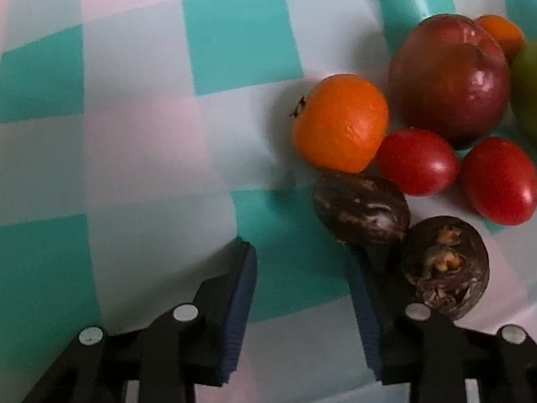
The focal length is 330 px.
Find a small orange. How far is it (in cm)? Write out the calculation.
Position in the image: (341, 121)
Edge pixels: (317, 167), (361, 77)
Size in pixels = √((361 − 317)² + (167 − 77)²) = 100 px
True size ≈ 4.2 cm
Depth = focal length × true size ÷ size in pixels = 330 × 4.2 ÷ 100 = 13.9 cm
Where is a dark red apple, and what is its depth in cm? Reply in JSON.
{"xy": [449, 71], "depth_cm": 12.6}
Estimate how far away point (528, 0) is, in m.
0.18
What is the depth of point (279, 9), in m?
0.16
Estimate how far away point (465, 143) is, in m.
0.14
